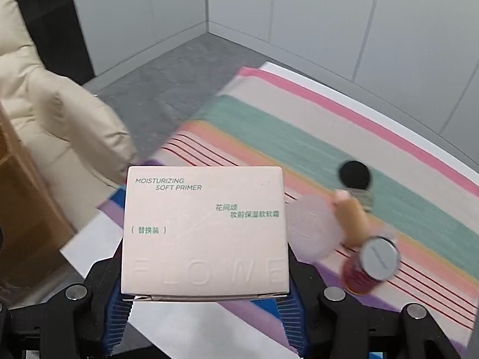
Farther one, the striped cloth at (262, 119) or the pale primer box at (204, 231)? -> The striped cloth.
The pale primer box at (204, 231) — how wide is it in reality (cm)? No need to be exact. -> 5 centimetres.
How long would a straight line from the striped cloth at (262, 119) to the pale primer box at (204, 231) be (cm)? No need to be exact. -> 43 centimetres.
